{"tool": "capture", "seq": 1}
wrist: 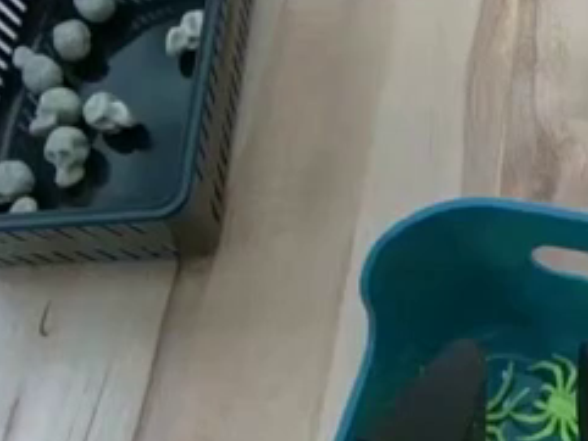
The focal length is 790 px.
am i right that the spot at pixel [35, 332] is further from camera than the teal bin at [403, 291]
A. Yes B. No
A
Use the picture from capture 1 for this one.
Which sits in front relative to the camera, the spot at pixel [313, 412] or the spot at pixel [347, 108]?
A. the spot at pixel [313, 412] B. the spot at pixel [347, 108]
A
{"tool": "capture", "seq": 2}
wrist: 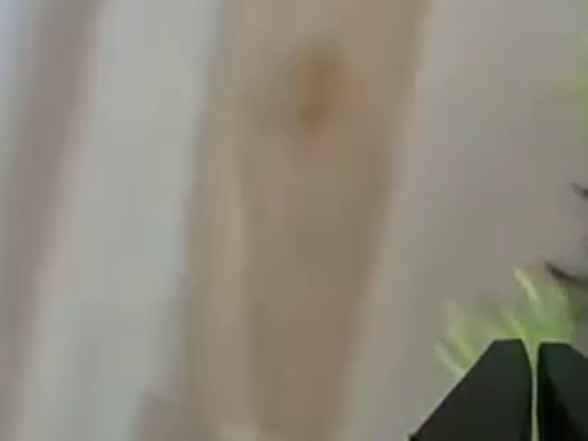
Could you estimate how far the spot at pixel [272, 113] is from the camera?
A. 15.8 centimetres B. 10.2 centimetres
A
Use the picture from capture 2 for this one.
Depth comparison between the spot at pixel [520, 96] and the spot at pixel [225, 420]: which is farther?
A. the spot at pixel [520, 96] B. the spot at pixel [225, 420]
B
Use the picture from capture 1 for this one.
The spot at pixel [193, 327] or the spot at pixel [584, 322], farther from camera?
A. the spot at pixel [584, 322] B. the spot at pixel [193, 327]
B
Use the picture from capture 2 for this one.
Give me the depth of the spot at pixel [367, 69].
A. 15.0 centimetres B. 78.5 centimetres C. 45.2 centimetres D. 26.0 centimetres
A
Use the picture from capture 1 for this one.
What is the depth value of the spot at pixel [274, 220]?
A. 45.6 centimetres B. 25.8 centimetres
B
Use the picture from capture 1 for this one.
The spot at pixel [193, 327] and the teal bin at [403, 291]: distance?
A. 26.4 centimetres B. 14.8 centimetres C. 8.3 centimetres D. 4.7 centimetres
C
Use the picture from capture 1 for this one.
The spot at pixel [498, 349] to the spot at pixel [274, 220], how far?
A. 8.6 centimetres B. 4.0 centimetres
A
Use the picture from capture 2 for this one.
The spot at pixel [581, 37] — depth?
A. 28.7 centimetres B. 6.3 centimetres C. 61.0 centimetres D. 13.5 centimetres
D
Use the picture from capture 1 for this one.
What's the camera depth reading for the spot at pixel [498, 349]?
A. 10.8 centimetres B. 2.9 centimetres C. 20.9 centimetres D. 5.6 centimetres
C
